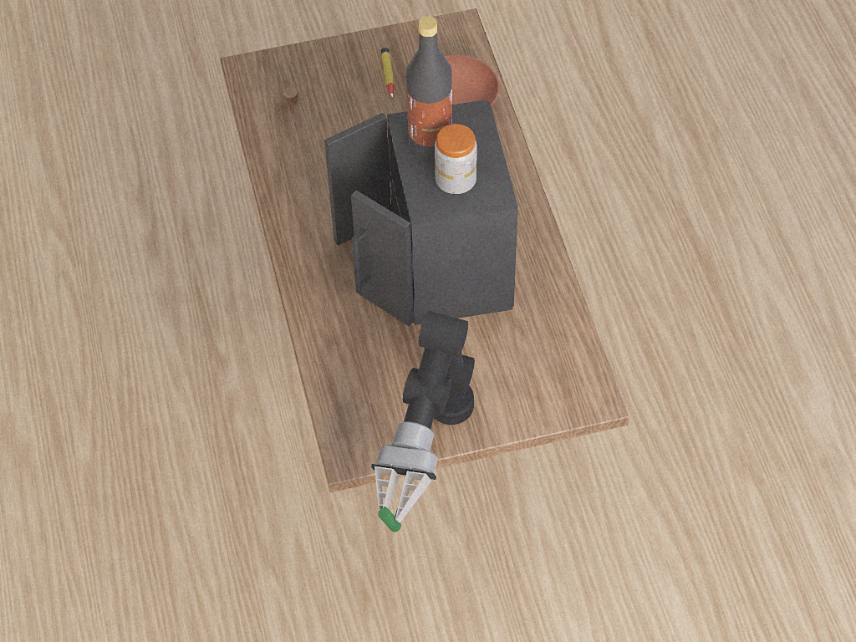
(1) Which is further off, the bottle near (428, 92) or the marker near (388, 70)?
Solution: The marker, it's more distant.
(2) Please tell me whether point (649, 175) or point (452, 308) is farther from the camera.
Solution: Point (649, 175) is deeper.
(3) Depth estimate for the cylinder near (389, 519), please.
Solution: The camera is 292 cm from the cylinder near (389, 519).
